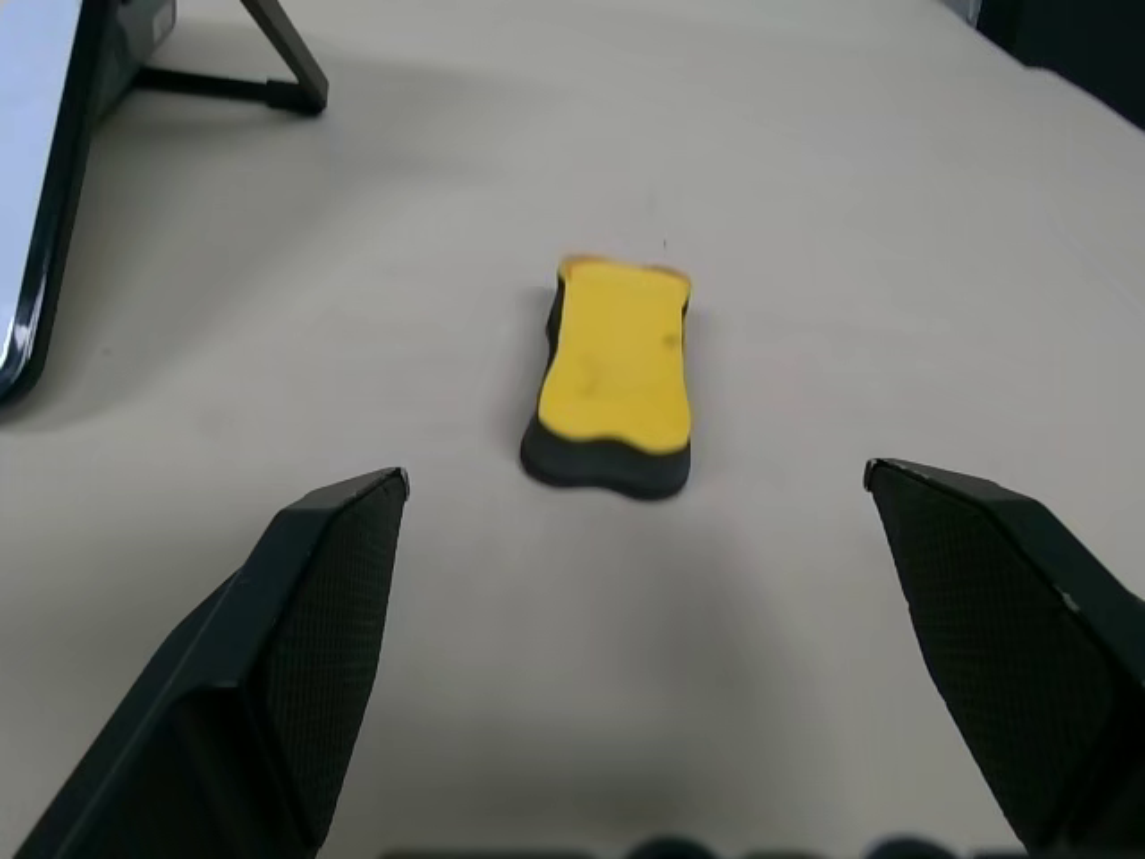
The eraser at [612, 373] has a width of 0.034 meters.
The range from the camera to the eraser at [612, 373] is 0.173 meters.
